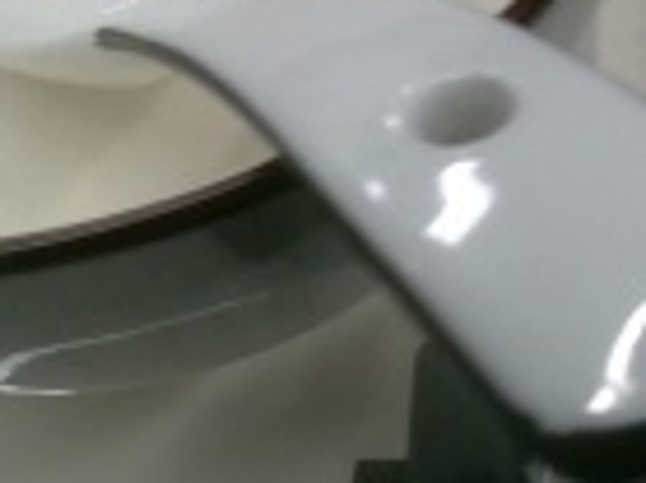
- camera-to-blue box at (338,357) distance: No blue box in view
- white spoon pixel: (485,178)
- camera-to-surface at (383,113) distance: 6 cm
